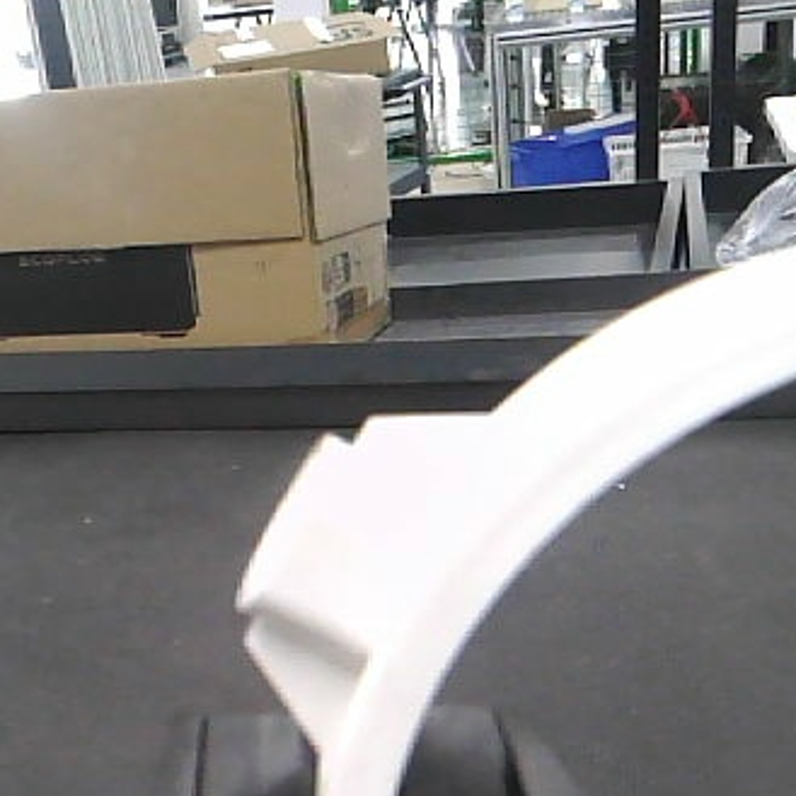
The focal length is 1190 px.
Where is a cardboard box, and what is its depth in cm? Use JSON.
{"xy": [172, 211], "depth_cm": 99.7}
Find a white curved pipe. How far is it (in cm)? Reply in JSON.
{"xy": [405, 526], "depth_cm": 9.2}
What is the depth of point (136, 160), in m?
0.989
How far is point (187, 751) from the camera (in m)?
0.100
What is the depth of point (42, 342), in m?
1.069
